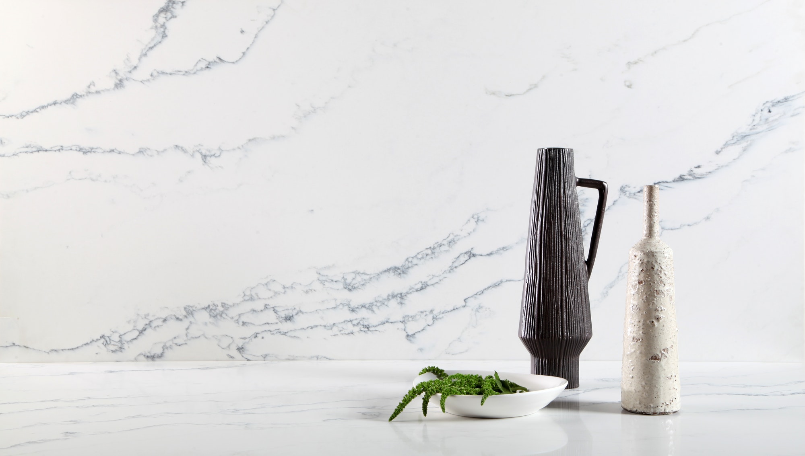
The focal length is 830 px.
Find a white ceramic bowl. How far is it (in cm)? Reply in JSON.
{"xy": [500, 400], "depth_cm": 108.4}
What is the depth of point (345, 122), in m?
1.575
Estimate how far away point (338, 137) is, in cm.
157.5
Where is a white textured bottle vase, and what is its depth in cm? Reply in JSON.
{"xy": [649, 321], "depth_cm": 109.6}
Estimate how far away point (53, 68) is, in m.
1.592
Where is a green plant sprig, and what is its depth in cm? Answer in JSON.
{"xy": [456, 388], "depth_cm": 109.8}
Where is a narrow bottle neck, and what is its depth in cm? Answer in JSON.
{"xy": [650, 211], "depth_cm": 112.5}
